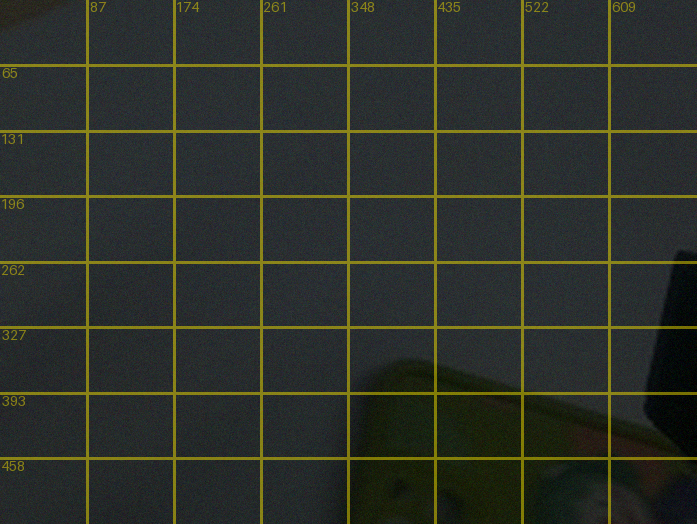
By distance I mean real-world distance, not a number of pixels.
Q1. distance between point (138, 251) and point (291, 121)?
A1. About 9.7 cm.

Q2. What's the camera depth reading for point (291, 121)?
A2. About 31.7 cm.

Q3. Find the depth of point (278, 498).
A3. About 22.4 cm.

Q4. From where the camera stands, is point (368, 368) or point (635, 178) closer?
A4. Point (368, 368).

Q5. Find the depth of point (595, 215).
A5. About 32.6 cm.

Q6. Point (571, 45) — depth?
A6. About 39.4 cm.

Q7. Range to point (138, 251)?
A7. About 26.1 cm.

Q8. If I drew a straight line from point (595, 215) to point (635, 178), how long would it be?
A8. About 3.5 cm.

